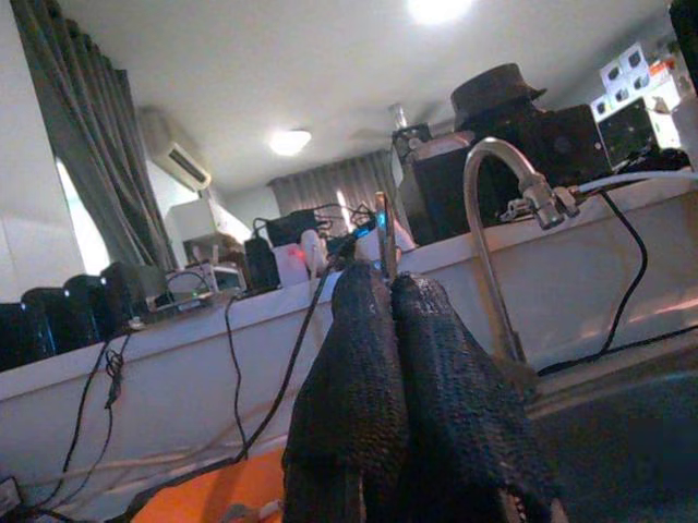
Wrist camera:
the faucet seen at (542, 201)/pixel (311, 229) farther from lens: Pixel (311, 229)
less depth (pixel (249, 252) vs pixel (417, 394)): Pixel (417, 394)
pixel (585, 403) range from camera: 52.8 cm
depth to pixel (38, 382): 56.3 cm
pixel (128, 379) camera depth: 58.4 cm
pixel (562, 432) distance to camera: 53.7 cm
